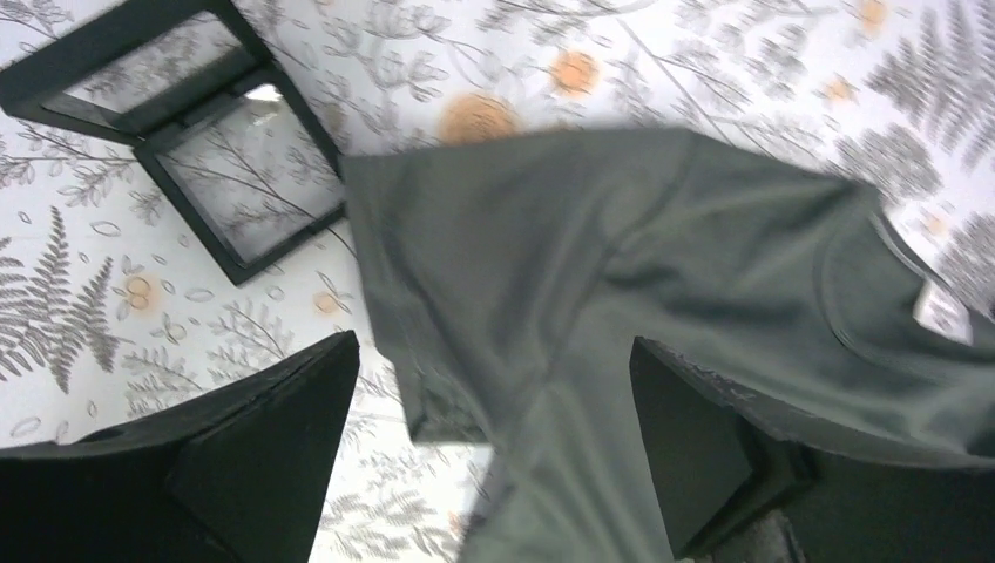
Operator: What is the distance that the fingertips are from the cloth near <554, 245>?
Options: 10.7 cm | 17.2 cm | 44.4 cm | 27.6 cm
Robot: 10.7 cm
